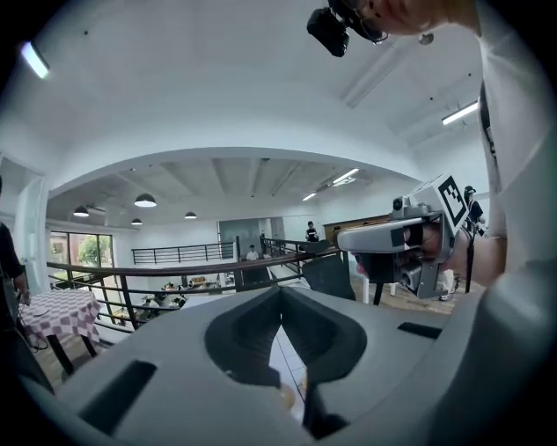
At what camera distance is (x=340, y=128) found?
62.31 inches

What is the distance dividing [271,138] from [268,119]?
10.96 inches

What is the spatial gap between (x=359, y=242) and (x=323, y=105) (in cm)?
227.3

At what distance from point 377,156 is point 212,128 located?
252.5cm

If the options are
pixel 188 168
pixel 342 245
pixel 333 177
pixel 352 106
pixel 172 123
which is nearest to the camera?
pixel 342 245

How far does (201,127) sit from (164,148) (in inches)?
17.21

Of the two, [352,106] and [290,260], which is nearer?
[290,260]

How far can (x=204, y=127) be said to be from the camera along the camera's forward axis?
111.3cm

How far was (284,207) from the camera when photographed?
256.39 inches

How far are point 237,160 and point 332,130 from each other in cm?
298.5

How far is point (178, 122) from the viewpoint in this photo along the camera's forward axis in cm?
103.2

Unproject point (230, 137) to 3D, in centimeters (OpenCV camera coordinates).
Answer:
(-49.8, -88.0, 118.5)

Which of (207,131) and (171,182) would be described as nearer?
(207,131)

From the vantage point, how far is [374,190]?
4.18 m

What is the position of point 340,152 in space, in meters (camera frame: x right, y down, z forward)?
(0.831, -0.950, 1.576)

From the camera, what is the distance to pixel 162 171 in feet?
9.79

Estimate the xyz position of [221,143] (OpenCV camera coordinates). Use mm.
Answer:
(-575, -797, 1159)

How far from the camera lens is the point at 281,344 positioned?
46.3cm

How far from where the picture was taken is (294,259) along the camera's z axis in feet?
4.33

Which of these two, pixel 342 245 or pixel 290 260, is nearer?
pixel 342 245

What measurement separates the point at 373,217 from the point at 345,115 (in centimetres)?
398.3

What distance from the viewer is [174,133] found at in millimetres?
1023

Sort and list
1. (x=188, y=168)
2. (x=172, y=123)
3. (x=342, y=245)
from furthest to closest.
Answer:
(x=188, y=168), (x=172, y=123), (x=342, y=245)
